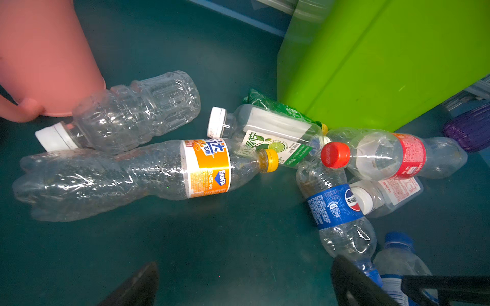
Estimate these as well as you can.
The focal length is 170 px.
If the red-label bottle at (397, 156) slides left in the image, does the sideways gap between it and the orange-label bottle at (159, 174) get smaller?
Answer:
yes
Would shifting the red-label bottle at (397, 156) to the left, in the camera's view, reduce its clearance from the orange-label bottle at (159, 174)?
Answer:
yes
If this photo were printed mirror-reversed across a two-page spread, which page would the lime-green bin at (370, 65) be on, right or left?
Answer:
left
